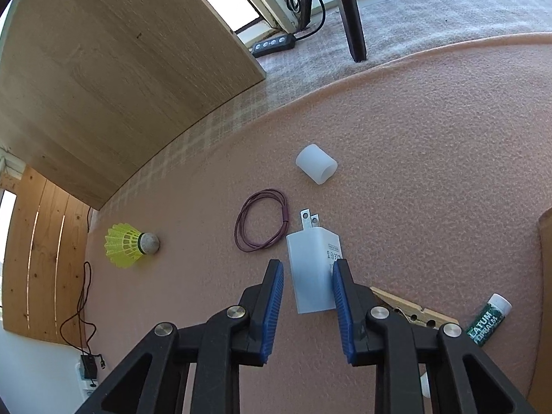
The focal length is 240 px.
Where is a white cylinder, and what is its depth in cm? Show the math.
Position in the image: (315, 163)
Endpoints: (306, 174), (325, 153)
Size in pixels = sqrt((325 - 306)^2 + (174 - 153)^2) = 28 px
Real size ≈ 2.1 cm
Depth = focal length * real size / size in pixels = 240 * 2.1 / 28 = 18.0 cm
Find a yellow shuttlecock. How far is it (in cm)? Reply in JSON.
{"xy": [126, 244], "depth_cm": 23.7}
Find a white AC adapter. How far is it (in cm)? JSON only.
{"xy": [313, 248], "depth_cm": 12.9}
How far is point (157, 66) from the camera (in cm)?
21.7
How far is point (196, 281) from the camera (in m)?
0.210
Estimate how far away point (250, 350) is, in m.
0.066
